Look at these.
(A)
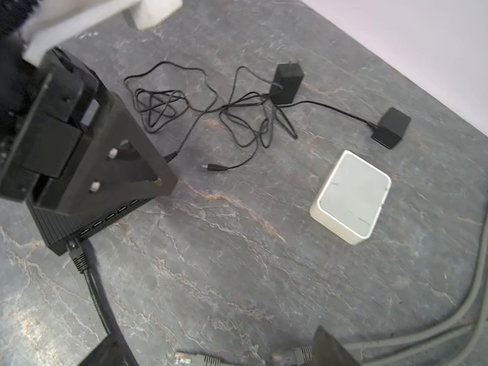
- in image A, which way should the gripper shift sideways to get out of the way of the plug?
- Right
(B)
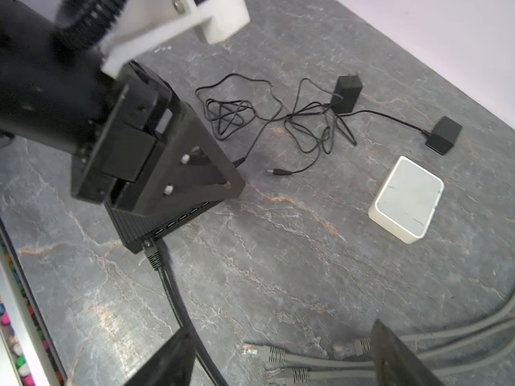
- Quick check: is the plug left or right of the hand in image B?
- Left
